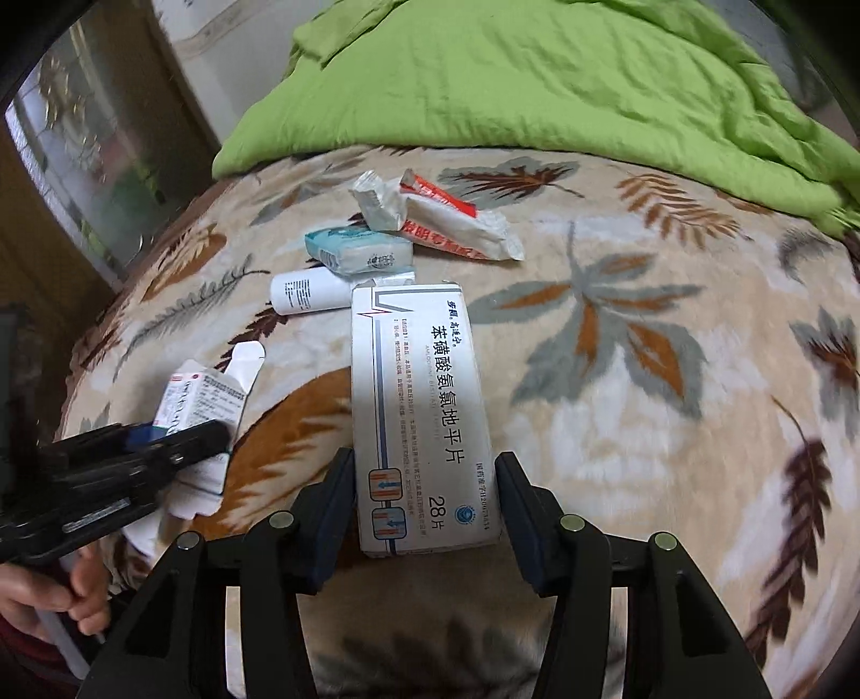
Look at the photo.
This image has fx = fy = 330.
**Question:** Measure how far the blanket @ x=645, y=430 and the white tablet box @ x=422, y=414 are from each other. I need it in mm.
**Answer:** 107 mm

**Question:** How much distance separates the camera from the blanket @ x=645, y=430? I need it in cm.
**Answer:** 13 cm

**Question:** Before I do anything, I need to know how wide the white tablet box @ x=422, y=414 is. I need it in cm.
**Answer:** 5 cm

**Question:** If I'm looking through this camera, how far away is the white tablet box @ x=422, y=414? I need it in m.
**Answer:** 0.12 m

